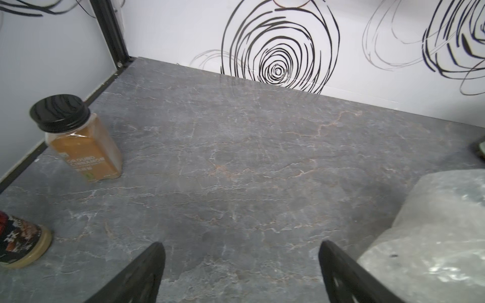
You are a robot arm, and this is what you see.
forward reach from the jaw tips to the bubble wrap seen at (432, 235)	6 cm
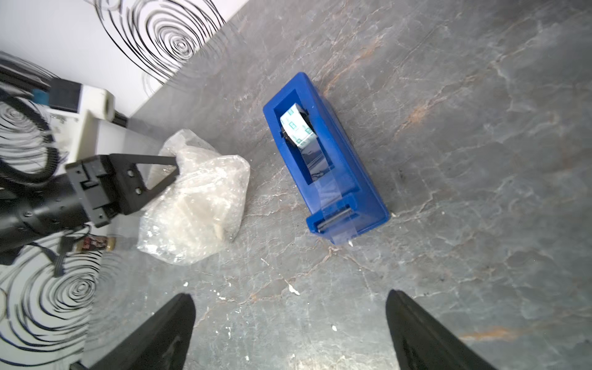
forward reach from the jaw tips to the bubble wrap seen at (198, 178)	14 cm
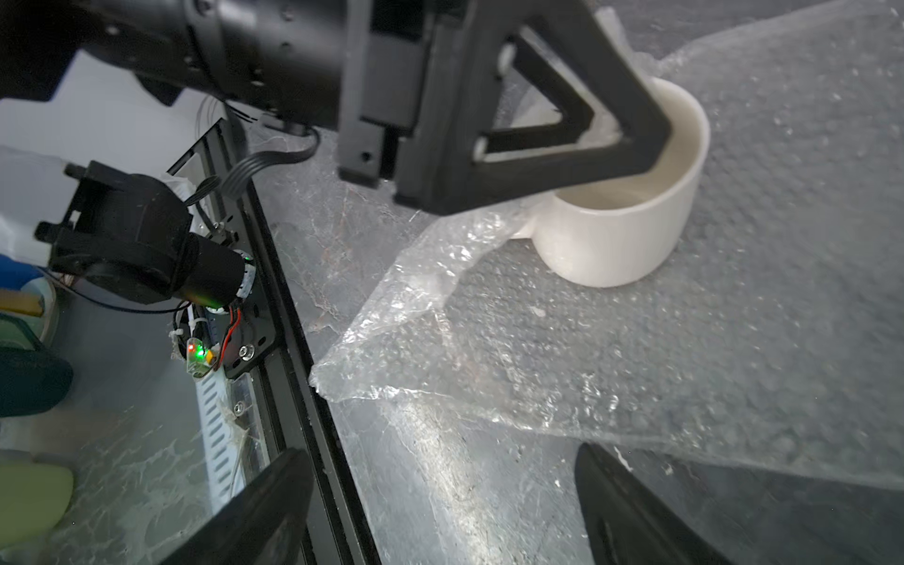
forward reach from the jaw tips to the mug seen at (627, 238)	10 cm
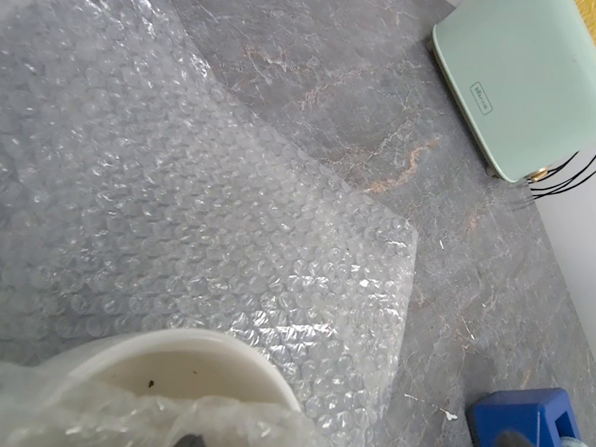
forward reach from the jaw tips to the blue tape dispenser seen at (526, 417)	15 cm
